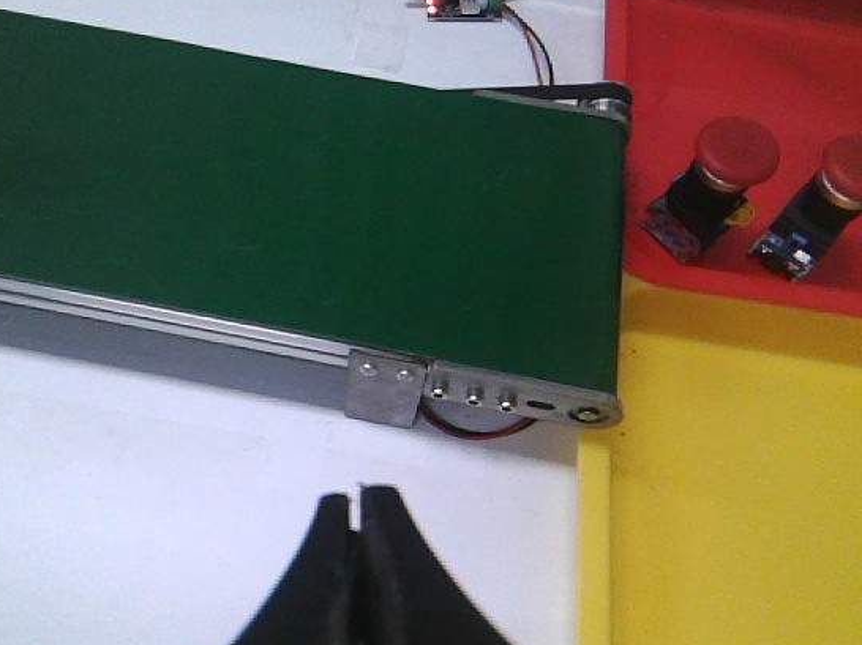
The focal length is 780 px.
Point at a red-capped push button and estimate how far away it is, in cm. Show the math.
Position in the image: (738, 152)
Opposite edges: (700, 131), (776, 170)
Size in the image = √((776 − 700)² + (170 − 131)²) = 85 px
Actual size ≈ 3.8 cm
Depth = focal length × actual size ÷ size in the image = 780 × 3.8 ÷ 85 = 34.9 cm
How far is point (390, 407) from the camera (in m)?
0.355
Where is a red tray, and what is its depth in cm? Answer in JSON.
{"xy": [706, 49], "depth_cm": 49.8}
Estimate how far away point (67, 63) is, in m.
0.381
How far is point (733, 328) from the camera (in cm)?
39.7
